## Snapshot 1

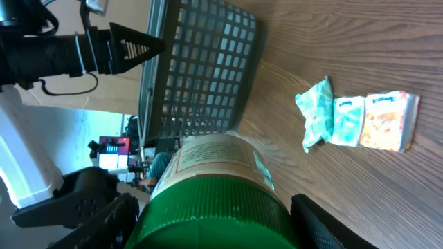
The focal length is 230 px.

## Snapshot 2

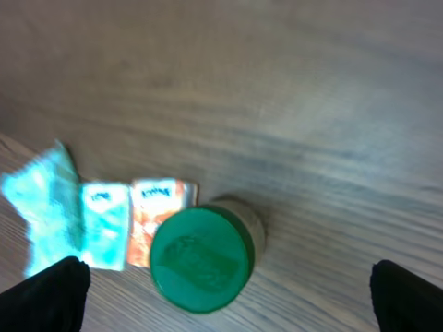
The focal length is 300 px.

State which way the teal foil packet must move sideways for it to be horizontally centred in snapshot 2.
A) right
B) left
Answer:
A
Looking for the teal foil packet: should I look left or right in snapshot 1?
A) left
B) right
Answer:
B
